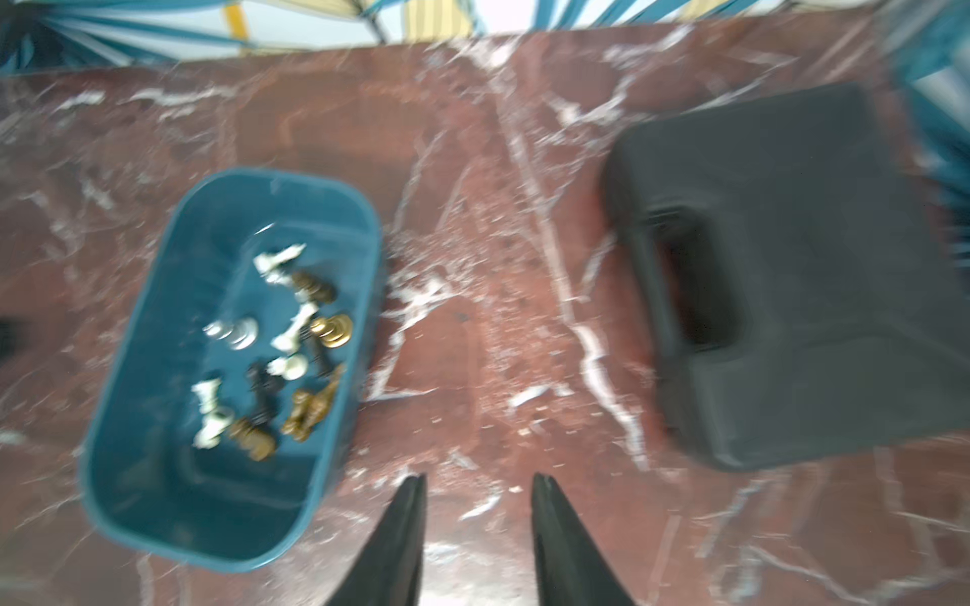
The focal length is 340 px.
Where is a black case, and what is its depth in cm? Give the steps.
Location: (810, 314)
Endpoints: (751, 101), (833, 453)
Apparent span = √((833 - 751)² + (453 - 101)²) = 361 px
Physical span ≈ 22.5 cm
Distance from the camera = focal length × physical span / apparent span = 340 × 22.5 / 361 = 21.2 cm
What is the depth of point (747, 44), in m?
0.338
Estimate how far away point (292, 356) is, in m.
0.291
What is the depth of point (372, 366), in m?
0.292
